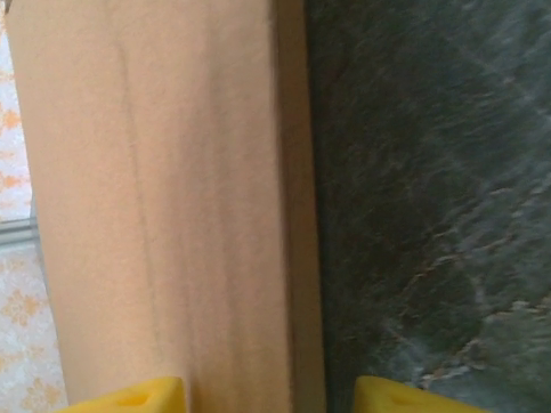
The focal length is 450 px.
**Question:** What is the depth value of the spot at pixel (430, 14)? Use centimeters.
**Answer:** around 9.4 cm

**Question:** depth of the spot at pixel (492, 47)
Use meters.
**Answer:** around 0.085 m

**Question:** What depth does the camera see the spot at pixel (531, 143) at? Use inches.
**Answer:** around 3.2 in

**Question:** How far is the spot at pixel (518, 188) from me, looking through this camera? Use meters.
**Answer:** around 0.084 m

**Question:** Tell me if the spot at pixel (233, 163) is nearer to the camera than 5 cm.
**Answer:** no

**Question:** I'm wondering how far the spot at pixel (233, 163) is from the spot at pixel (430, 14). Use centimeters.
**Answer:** around 5.2 cm

